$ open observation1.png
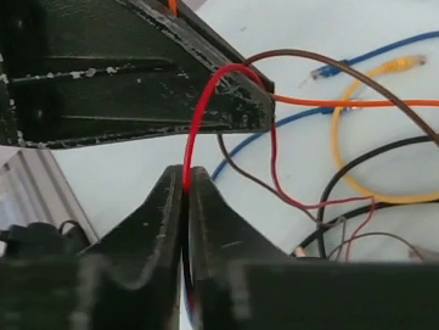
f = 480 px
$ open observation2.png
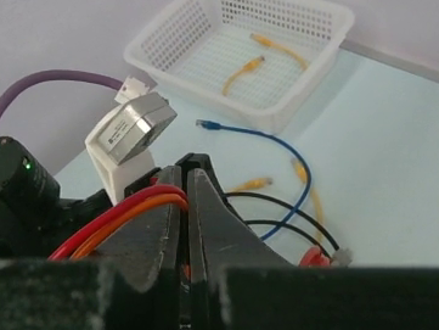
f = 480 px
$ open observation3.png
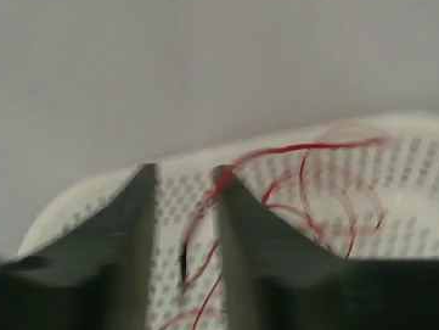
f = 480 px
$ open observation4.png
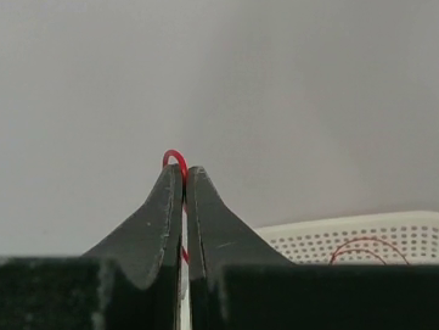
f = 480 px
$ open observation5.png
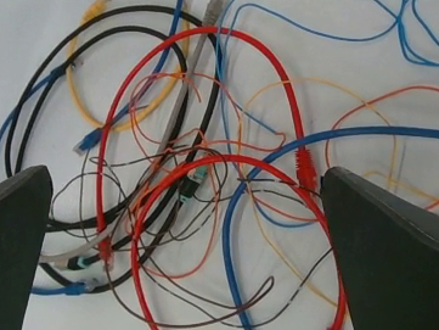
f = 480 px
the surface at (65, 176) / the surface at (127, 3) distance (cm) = 20.7
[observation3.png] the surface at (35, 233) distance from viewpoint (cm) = 36.1
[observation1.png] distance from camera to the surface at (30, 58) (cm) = 14.0
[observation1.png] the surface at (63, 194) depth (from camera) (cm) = 65.1
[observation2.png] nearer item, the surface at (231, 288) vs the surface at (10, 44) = surface at (231, 288)
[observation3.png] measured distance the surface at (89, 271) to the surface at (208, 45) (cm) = 22.9
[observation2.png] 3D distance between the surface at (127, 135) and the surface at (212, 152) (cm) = 50.2
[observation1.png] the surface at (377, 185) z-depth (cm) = 47.0
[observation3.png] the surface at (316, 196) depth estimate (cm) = 39.6
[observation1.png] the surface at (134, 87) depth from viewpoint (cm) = 14.8
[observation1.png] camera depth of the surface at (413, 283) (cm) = 3.5
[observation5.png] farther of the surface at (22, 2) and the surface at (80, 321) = surface at (22, 2)
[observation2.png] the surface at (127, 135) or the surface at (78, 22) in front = surface at (127, 135)
